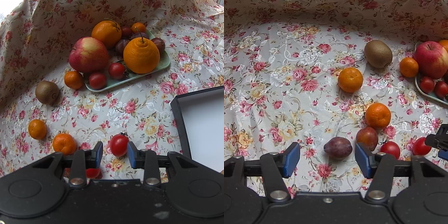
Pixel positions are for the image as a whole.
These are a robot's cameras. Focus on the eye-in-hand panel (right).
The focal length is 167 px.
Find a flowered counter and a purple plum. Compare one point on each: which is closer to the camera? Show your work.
Flowered counter: pixel (242, 87), depth ≈ 28.5 cm
Purple plum: pixel (338, 147), depth ≈ 23.6 cm
Depths: 23.6 < 28.5
Closer: purple plum
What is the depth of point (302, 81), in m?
0.295
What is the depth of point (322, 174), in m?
0.248
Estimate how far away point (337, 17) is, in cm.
35.1
